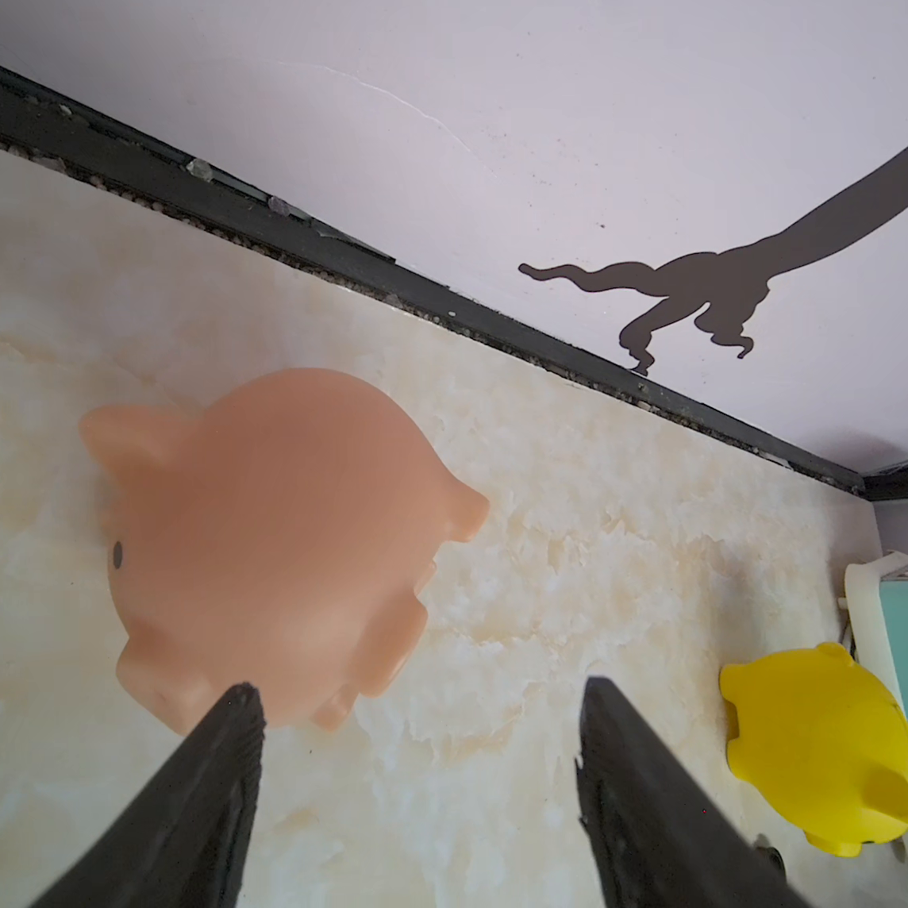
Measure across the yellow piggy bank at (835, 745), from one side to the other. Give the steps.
Actual size ≈ 10.6 cm
Edges: (757, 787), (901, 711)
Size in pixels = √((901 - 757)² + (787 - 711)²) = 163 px
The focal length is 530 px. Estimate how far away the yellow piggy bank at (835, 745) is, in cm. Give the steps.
Depth = focal length · actual size / size in pixels = 530 · 10.6 / 163 = 34.5 cm
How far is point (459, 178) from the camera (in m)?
0.286
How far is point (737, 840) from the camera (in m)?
0.062
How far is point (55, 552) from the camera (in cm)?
19.5
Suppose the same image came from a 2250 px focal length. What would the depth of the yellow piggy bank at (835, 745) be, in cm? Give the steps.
Depth = focal length · actual size / size in pixels = 2250 · 10.6 / 163 = 146.3 cm
